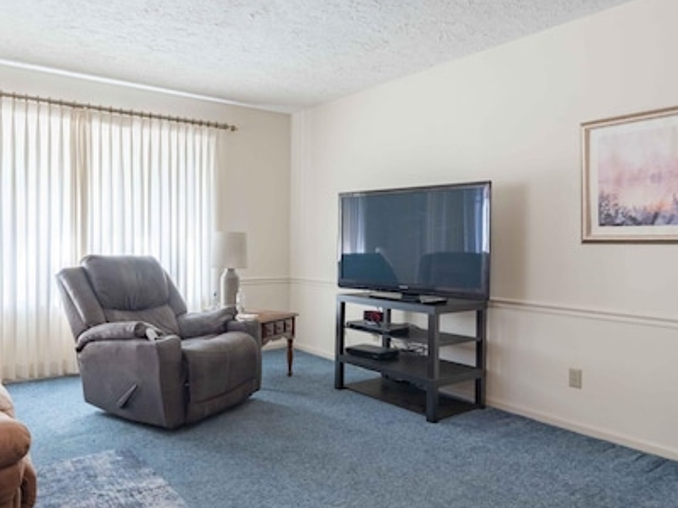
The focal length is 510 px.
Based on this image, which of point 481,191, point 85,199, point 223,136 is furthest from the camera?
point 223,136

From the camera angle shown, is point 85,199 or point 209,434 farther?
point 85,199

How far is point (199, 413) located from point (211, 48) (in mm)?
2456

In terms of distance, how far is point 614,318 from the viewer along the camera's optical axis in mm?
3157

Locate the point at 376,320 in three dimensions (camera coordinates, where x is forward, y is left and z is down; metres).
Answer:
(4.06, -0.27, 0.51)

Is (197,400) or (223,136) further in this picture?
(223,136)

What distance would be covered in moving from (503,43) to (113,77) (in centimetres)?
301

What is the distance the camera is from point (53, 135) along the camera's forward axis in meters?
3.86

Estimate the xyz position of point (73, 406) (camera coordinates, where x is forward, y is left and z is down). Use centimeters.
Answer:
(329, 181, 104)

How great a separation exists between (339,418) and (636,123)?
2422 millimetres

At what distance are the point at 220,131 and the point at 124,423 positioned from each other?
2.89 m

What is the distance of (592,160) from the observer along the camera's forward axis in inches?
128

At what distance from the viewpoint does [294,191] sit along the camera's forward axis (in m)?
5.43

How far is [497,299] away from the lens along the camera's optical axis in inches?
145

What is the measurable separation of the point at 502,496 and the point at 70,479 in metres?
2.00

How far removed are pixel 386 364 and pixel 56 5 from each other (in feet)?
10.1

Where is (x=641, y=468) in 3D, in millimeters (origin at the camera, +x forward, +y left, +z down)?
(2817, -1497, 1077)

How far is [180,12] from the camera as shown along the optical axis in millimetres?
2911

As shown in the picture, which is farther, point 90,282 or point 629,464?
point 90,282

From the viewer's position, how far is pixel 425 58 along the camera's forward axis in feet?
12.7

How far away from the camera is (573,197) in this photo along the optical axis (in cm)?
334

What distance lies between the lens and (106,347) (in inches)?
121

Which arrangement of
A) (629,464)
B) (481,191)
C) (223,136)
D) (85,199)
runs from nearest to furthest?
(629,464) < (481,191) < (85,199) < (223,136)
